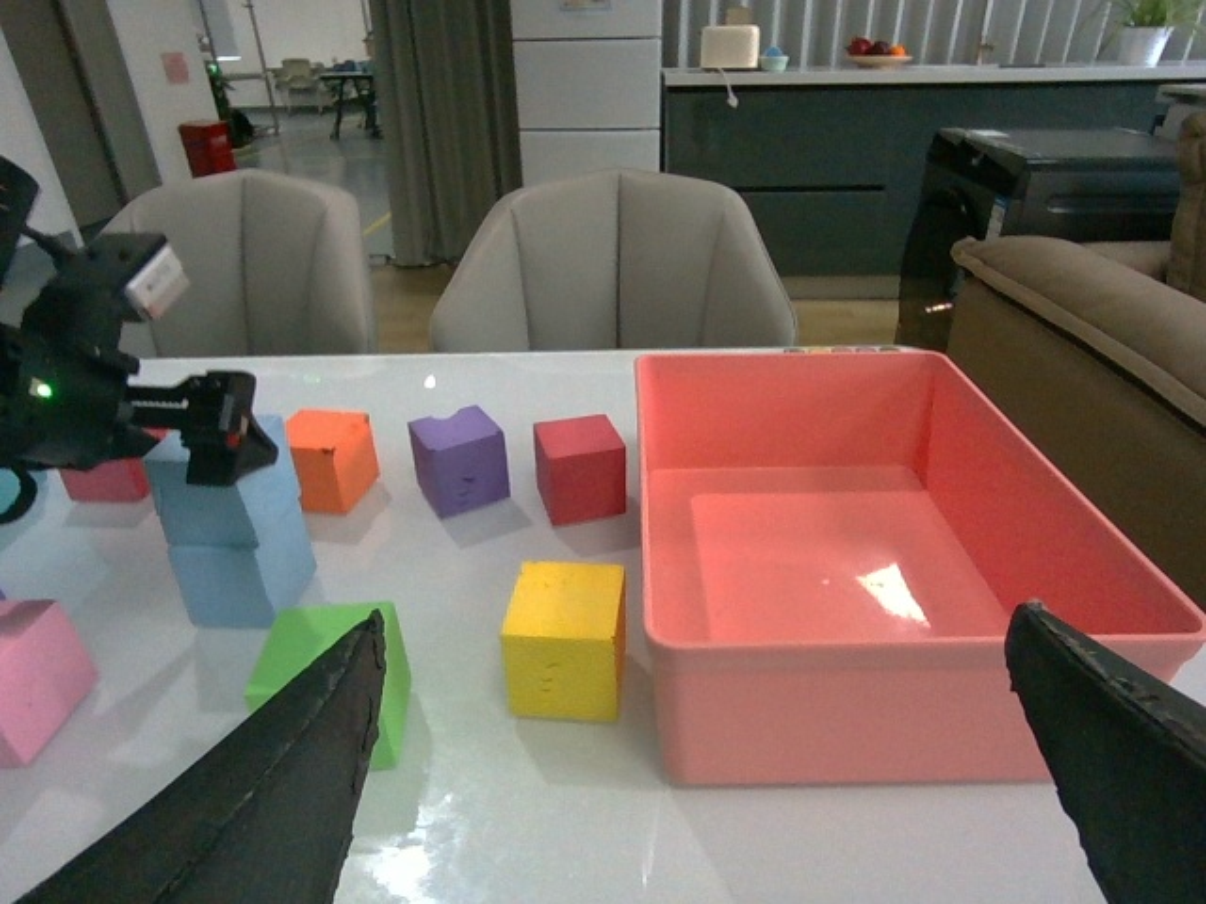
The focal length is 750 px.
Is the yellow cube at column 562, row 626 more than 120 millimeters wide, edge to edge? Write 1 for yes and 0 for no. 0
